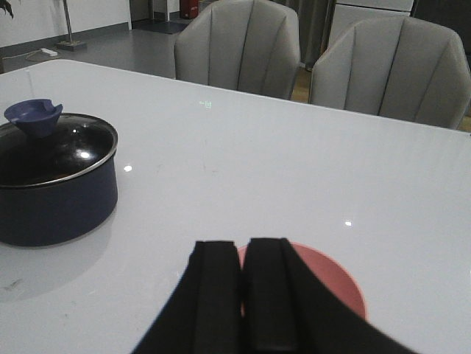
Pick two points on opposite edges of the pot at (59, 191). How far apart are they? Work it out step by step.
Actual size: about 16.2 cm
Edge pixels: (58, 105), (58, 242)
Apparent size = 242 - 105 = 137 px
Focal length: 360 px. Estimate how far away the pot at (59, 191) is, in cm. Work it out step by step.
Depth = focal length * actual size / apparent size = 360 * 16.2 / 137 = 42.6 cm
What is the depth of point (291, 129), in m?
0.757
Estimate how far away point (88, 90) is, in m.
0.887
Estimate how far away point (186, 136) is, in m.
0.702
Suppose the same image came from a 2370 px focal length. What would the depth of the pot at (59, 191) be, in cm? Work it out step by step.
Depth = focal length * actual size / apparent size = 2370 * 16.2 / 137 = 280.2 cm
